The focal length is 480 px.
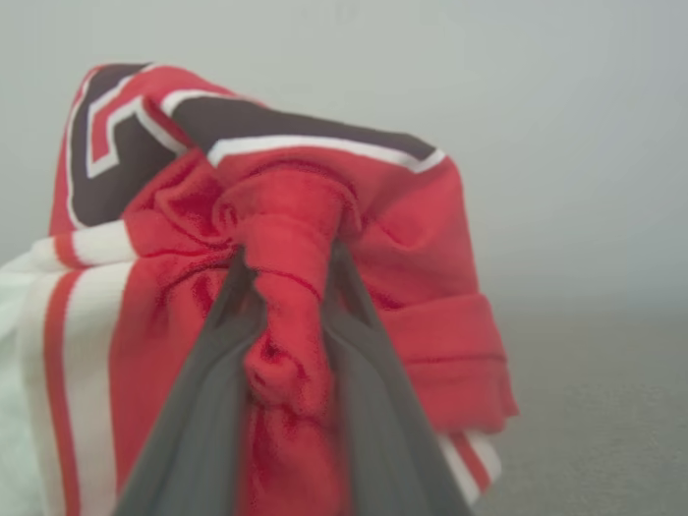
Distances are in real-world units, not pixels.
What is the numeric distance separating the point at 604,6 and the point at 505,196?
8.28 inches

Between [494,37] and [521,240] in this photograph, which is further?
[521,240]

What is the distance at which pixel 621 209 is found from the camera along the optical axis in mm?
585

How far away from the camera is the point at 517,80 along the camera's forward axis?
48.4 centimetres

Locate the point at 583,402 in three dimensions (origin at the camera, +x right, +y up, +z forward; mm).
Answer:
(183, -110, 388)

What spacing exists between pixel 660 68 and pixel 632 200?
0.505 ft

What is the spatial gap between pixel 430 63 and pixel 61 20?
13.78 inches

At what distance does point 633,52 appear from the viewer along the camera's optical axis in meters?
0.484

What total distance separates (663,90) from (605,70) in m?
0.075

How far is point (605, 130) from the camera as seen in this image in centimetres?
52.7

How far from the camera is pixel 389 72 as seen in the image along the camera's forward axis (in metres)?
0.465

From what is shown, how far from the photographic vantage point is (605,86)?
50.0cm

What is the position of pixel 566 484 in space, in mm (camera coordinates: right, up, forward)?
(141, -144, 324)

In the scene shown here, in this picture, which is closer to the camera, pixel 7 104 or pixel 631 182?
pixel 7 104

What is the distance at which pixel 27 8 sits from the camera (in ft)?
1.291

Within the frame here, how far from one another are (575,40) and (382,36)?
7.58 inches

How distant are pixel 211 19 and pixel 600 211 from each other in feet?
1.583

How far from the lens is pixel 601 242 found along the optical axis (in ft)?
1.993

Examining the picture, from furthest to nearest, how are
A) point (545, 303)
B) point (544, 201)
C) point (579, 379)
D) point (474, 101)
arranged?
1. point (545, 303)
2. point (544, 201)
3. point (474, 101)
4. point (579, 379)

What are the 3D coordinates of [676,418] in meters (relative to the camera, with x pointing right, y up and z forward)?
(0.249, -0.120, 0.380)

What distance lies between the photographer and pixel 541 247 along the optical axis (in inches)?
23.68

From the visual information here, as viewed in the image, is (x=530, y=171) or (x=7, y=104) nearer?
(x=7, y=104)

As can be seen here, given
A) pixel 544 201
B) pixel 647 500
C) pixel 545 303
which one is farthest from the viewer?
pixel 545 303
